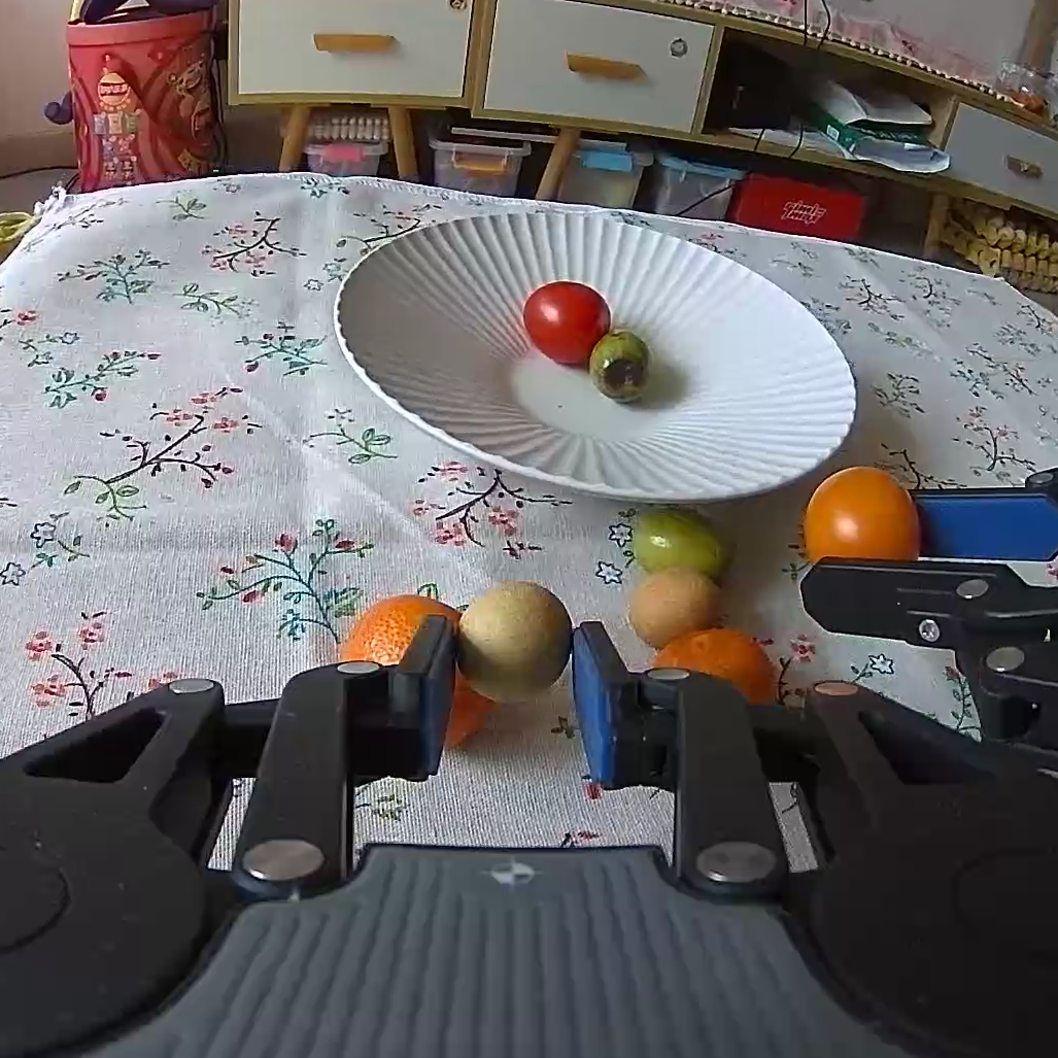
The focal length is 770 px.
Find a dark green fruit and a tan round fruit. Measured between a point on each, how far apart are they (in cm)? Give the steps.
Dark green fruit: at (618, 365), depth ≈ 30.5 cm
Tan round fruit: at (515, 639), depth ≈ 14.4 cm
Offset across the image ≈ 8.4 cm
Depth offset = 30.5 − 14.4 = 16.1 cm
Total distance = √(offset across the image² + depth offset²) = √(8.4² + 16.1²) = 18.2 cm
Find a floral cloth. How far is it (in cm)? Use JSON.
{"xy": [122, 427], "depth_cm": 26.8}
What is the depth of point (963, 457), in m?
0.342
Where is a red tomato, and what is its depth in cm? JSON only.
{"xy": [565, 320], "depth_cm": 31.8}
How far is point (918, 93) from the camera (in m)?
1.240
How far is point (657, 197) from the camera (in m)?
1.340
